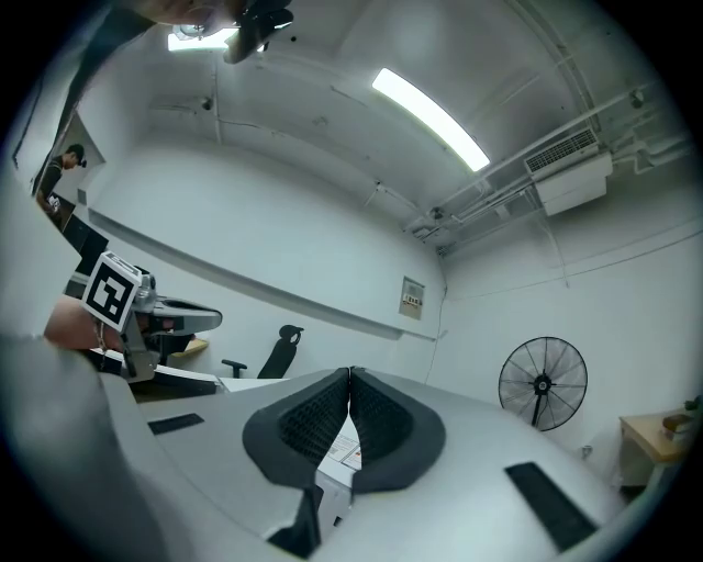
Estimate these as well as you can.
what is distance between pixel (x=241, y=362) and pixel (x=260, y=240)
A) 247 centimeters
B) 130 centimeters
B)
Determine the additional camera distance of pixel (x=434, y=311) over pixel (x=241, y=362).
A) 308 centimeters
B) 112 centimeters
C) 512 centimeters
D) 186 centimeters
B)
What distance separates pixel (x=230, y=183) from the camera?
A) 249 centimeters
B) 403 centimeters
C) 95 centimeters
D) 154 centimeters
D)
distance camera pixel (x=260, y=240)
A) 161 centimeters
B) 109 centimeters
A)
